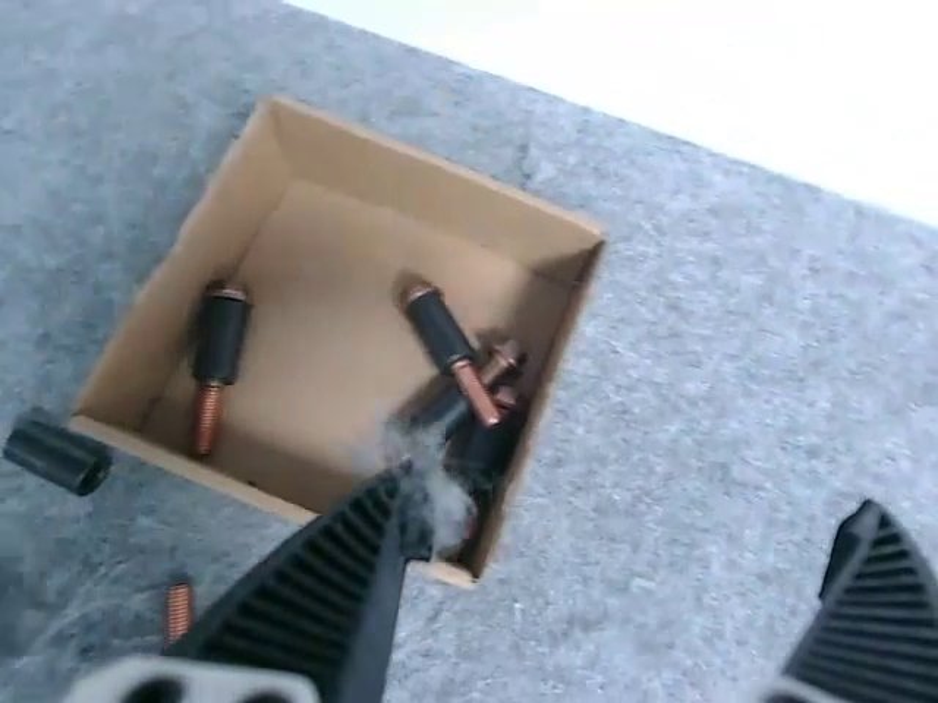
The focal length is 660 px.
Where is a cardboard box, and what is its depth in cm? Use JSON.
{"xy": [317, 208], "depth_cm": 31.8}
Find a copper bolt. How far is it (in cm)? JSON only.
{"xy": [181, 596], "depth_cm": 25.7}
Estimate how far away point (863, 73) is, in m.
0.288
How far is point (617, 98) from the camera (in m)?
0.348
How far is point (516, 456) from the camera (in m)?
0.267
